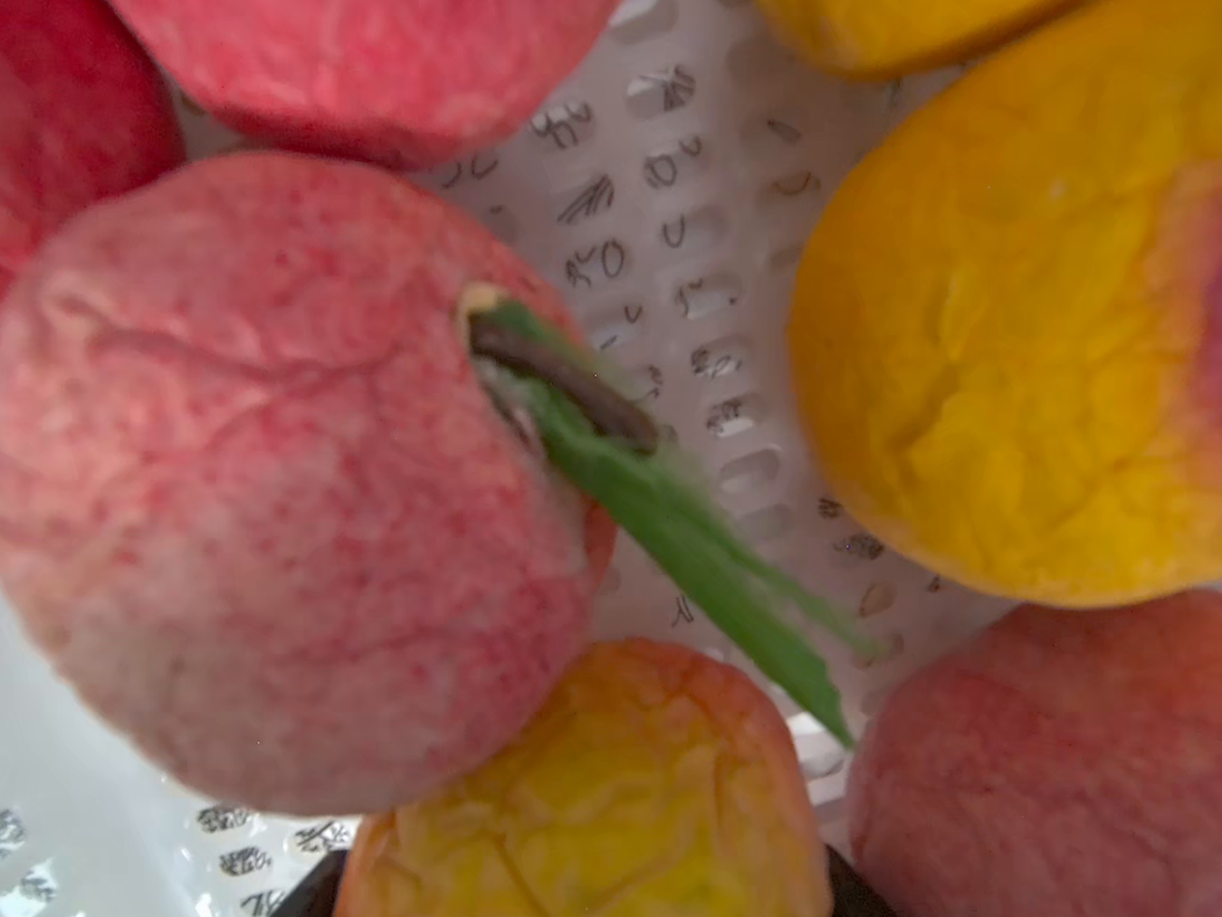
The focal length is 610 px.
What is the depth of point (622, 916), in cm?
6.0
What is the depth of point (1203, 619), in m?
0.073
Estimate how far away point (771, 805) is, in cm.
6.9
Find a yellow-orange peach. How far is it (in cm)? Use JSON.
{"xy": [578, 786], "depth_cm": 6.5}
